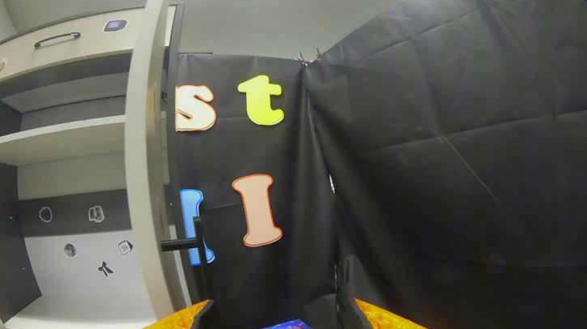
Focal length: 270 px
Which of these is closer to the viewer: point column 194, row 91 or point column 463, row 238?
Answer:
point column 463, row 238
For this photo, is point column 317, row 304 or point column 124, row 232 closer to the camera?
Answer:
point column 124, row 232
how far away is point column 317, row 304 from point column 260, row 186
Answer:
0.600 m
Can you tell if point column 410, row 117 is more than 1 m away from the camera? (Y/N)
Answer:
N
